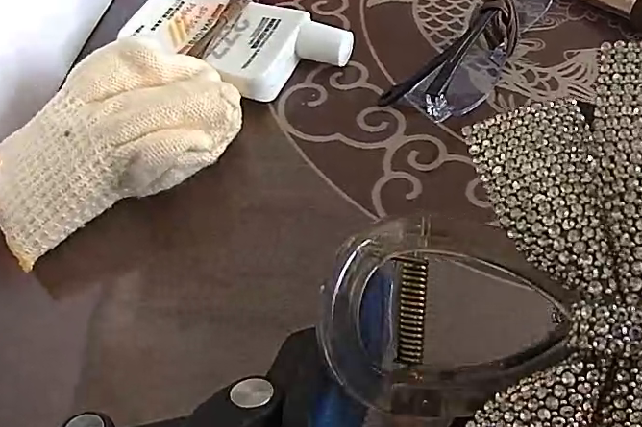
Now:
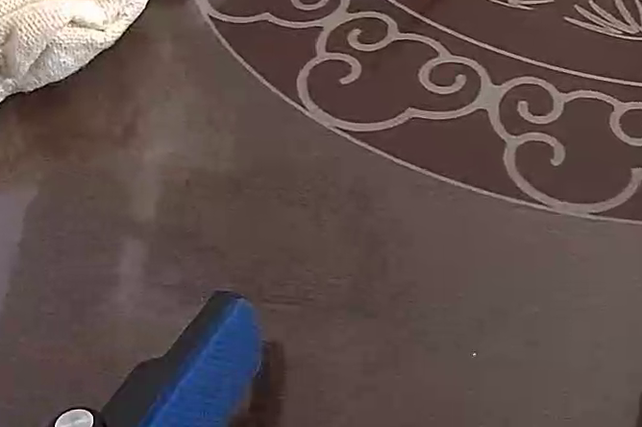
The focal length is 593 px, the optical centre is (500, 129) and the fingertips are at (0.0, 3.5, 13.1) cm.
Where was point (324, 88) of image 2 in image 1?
[394, 202]
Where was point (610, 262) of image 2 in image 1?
[614, 337]
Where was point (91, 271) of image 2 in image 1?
[197, 345]
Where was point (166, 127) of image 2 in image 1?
[260, 229]
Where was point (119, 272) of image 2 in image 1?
[222, 346]
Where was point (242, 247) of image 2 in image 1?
[337, 327]
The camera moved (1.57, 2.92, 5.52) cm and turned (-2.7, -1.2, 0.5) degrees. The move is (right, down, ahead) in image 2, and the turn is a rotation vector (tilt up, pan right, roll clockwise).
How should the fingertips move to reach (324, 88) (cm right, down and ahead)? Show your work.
Match in image 1: (394, 202)
Lens distortion: small
Corrected for the turn = (394, 202) rotated by (2.7, 1.2, -0.5) degrees = (408, 174)
Shift in y = 174 − 88 = 86 px
Pixels from centre = 174 − 129 = 45 px
Depth = (focal length × move down − pixels from centre × move ahead) / shift = (593 × 2.92 − 45 × 5.52) / 86 = (1731.56 − 248.4) / 86 = 1483.16 / 86 = 17.2 cm
Right of the camera ≈ -5.3 cm
Down from the camera ≈ -1.2 cm
Offset = (right, down, depth) − fingertips = (-5.3, -1.2, 17.2) − (0.0, 3.5, 13.1) = (-5.3, -4.7, 4.1) cm
Between the fingers? no
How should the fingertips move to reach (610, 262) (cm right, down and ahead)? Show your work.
Match in image 1: (614, 337)
Lens distortion: too large to triangulate
Depth ≈ 14.4 cm
Right of the camera = (x − centre x) × depth / focal length = (610 − 500) × 14.4 / 593 = 2.7 cm
Down from the camera = (y − centre y) × depth / focal length = (262 − 129) × 14.4 / 593 = 3.2 cm
Offset = (right, down, depth) − fingertips = (2.7, 3.2, 14.4) − (0.0, 3.5, 13.1) = (2.7, -0.3, 1.3) cm
Between the fingers? maybe
